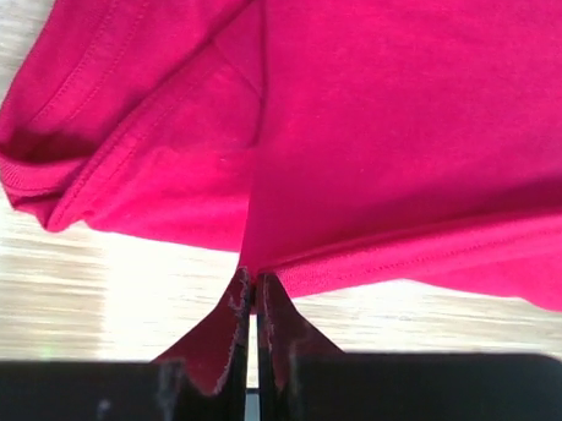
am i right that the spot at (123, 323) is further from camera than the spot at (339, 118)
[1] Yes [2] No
[1] Yes
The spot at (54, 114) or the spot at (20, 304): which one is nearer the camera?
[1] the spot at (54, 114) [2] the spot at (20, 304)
[1] the spot at (54, 114)
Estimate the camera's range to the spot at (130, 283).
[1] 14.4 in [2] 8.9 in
[2] 8.9 in
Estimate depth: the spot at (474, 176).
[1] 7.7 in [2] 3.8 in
[1] 7.7 in
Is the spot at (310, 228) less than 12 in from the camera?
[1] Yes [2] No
[1] Yes
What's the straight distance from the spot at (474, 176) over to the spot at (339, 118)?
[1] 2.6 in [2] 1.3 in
[1] 2.6 in
